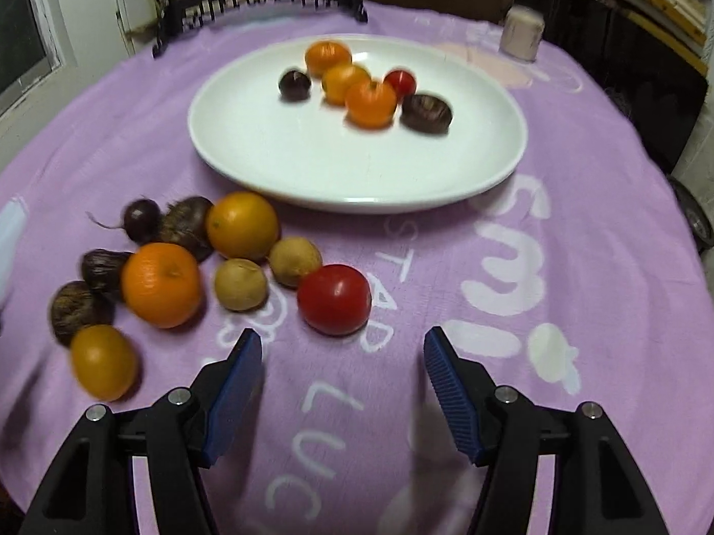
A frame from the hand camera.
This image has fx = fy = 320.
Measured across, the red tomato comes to 3.2 centimeters.
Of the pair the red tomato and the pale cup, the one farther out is the pale cup.
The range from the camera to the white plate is 19.9 centimeters.
